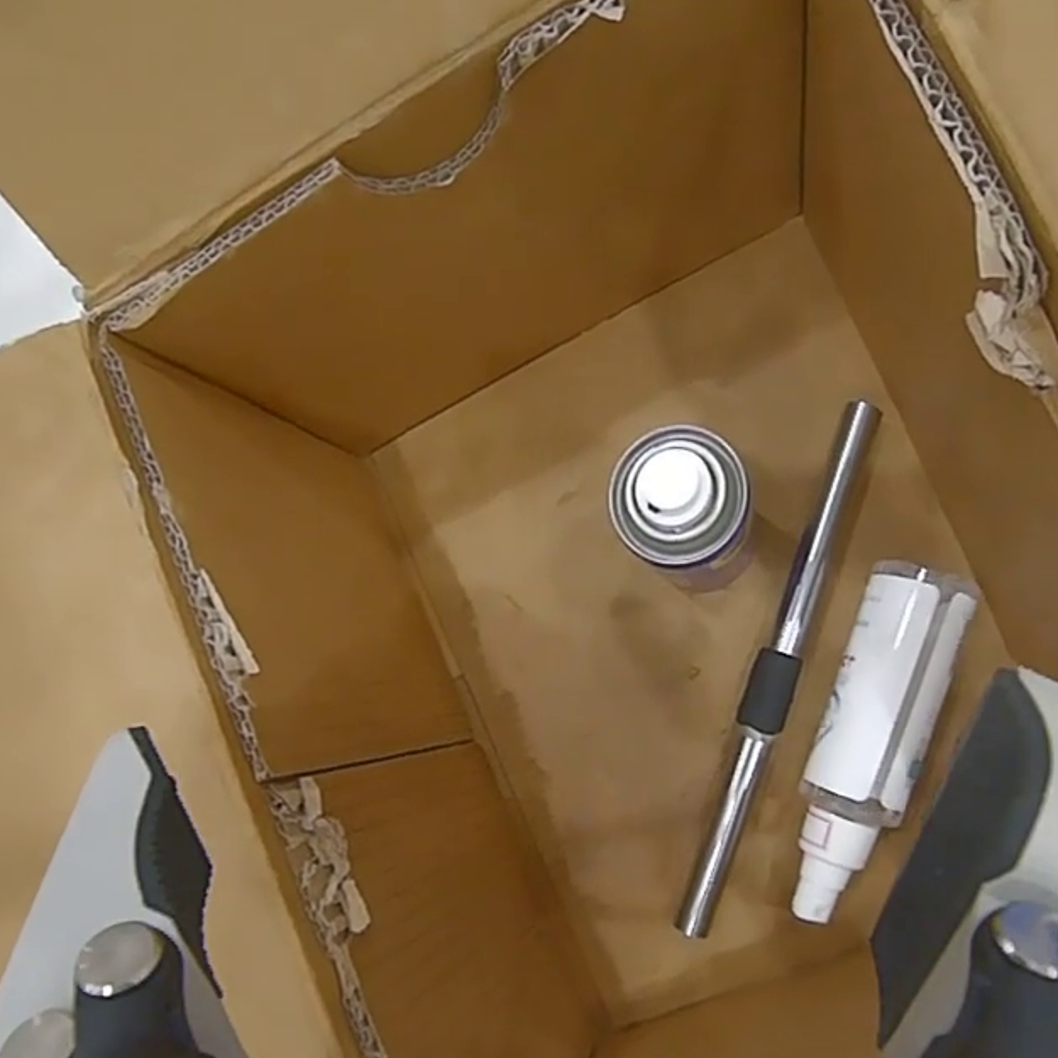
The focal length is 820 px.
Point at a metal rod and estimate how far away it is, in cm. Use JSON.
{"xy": [776, 674], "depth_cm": 31.3}
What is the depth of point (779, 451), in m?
0.34
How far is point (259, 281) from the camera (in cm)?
25.1
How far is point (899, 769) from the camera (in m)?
0.30
